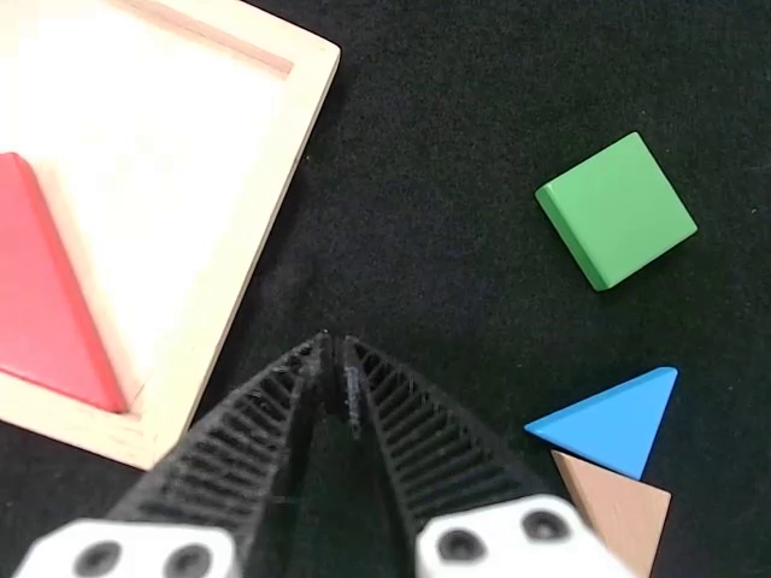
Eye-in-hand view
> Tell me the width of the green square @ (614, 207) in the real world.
37 mm.
